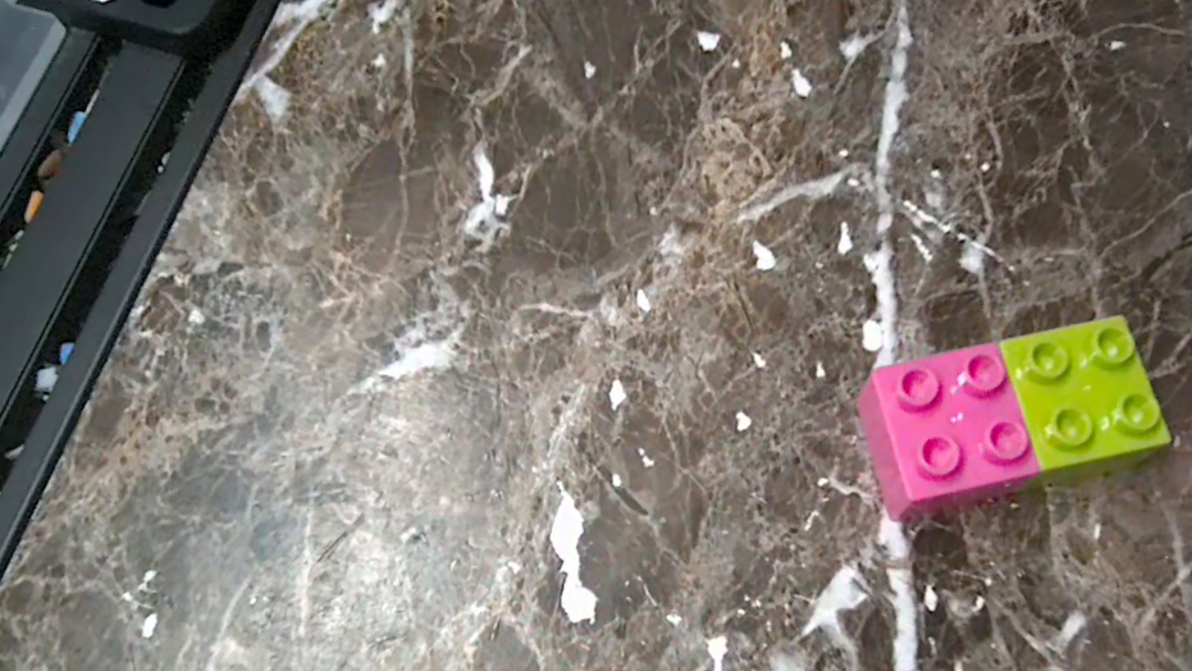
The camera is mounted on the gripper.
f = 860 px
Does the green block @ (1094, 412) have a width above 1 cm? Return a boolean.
true
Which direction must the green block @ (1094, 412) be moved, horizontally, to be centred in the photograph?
left
